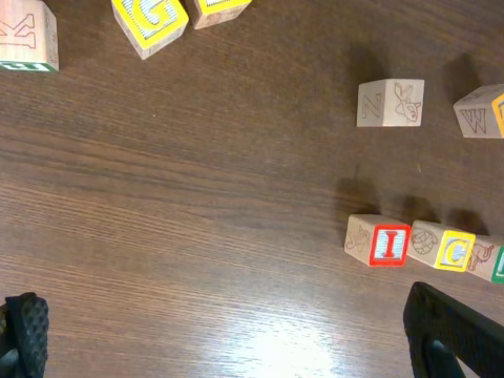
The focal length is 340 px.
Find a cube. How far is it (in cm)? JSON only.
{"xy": [389, 98], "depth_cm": 21.8}
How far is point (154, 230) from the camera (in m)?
0.231
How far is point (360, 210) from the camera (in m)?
0.263
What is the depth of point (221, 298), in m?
0.250
